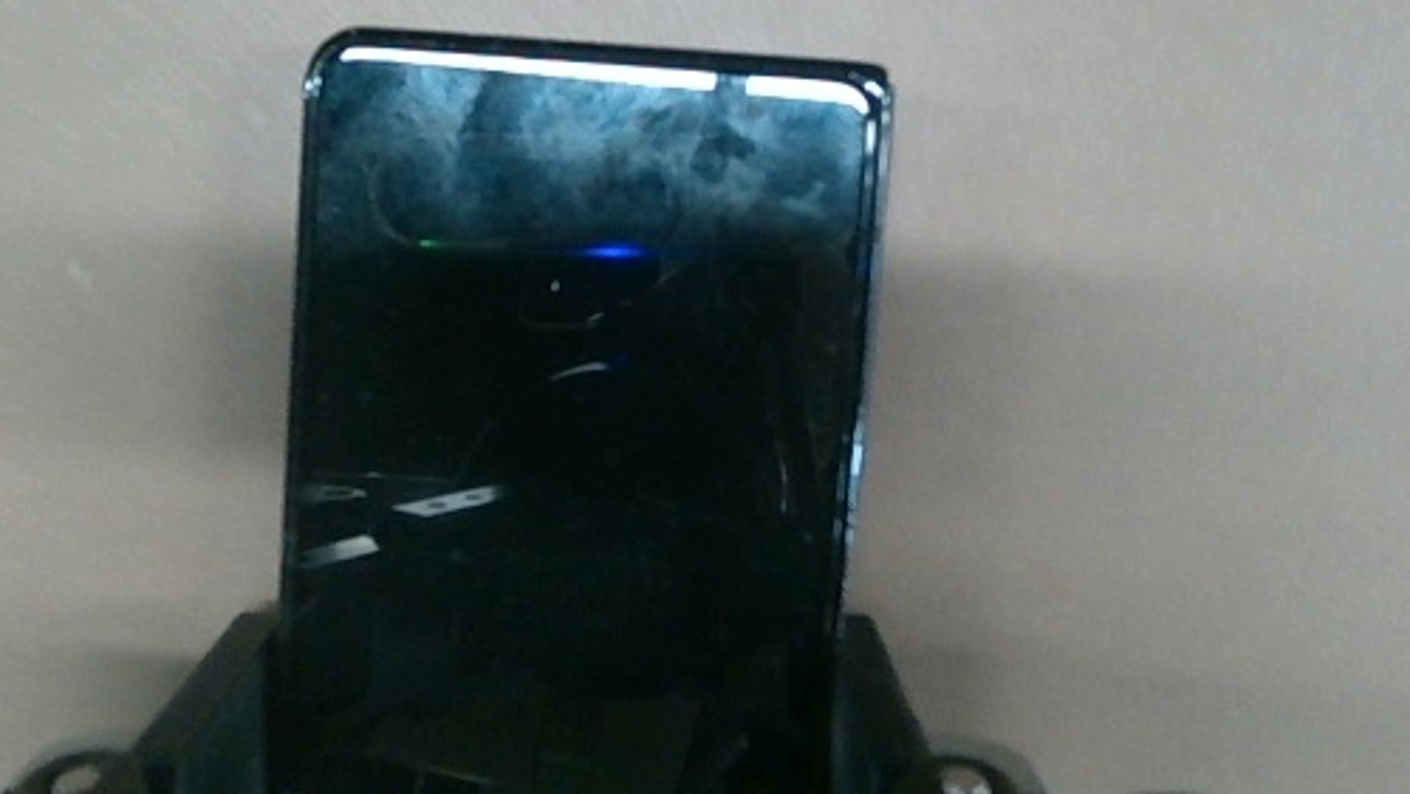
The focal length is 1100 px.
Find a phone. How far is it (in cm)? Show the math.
Location: (586, 272)
Endpoints: (290, 479), (851, 510)
Apparent span = √((851 − 290)² + (510 − 479)²) = 562 px
Real span ≈ 6.8 cm
Distance from the camera = focal length × real span / apparent span = 1100 × 6.8 / 562 = 13.3 cm
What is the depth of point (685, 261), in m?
0.128
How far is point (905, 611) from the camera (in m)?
0.151
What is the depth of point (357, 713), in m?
0.134
